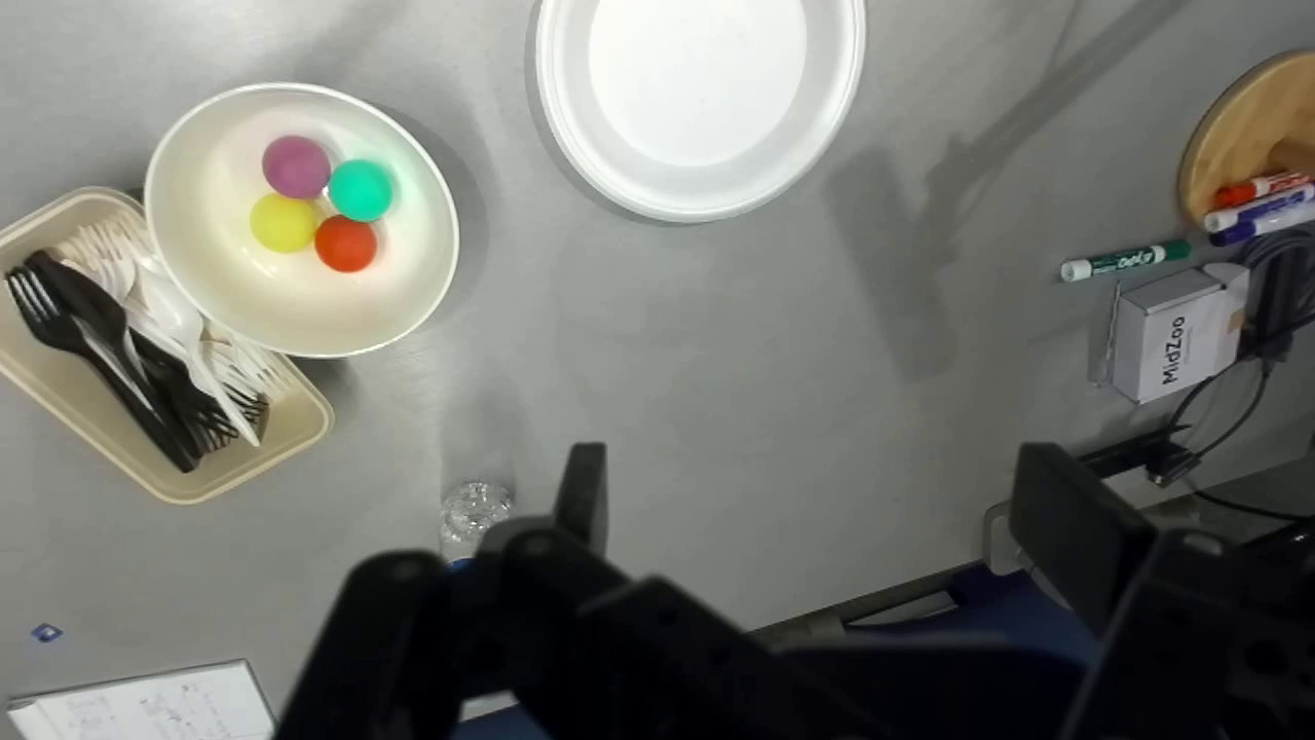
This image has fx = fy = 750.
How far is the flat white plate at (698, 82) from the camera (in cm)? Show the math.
Real span ≈ 21.9 cm
Edges: (538, 112), (849, 112)
Apparent span = 849 − 538 = 311 px
Depth = focal length × real span / apparent span = 750 × 21.9 / 311 = 52.8 cm
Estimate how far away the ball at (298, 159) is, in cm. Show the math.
Real span ≈ 3.9 cm
Edges: (281, 195), (309, 139)
Apparent span = √((309 − 281)² + (195 − 139)²) = 63 px
Depth = focal length × real span / apparent span = 750 × 3.9 / 63 = 46.4 cm
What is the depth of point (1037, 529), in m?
0.15
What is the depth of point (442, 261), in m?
0.50
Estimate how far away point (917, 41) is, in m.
0.54
